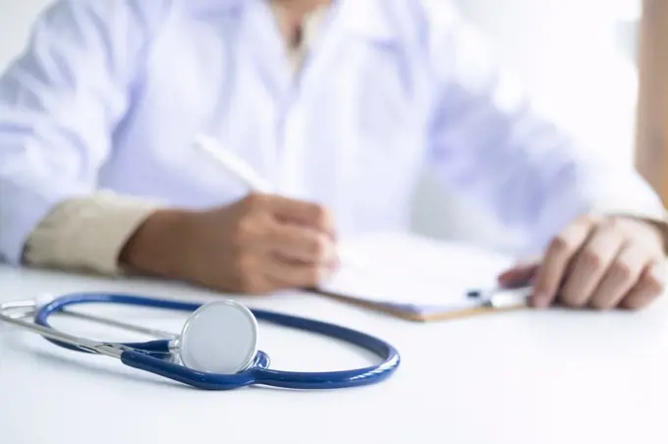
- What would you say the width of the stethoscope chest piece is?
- Around 1.6 inches across.
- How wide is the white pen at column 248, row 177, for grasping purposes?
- I'd estimate 0.4 inches.
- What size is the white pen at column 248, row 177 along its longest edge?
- Probably 5.7 inches.
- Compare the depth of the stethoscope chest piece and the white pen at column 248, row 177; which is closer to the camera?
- Pretty sure it's the stethoscope chest piece.
